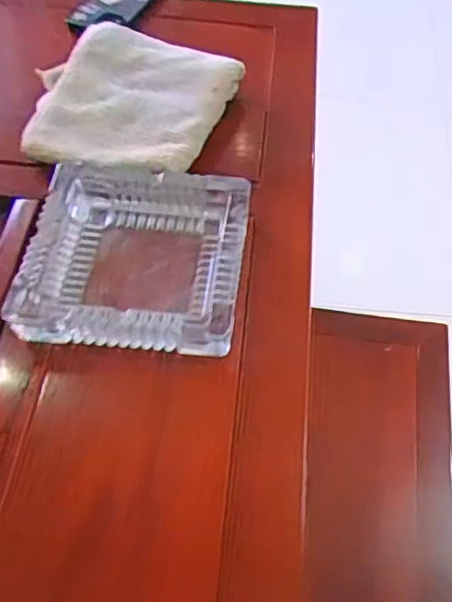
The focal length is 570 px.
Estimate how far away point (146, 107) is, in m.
0.608
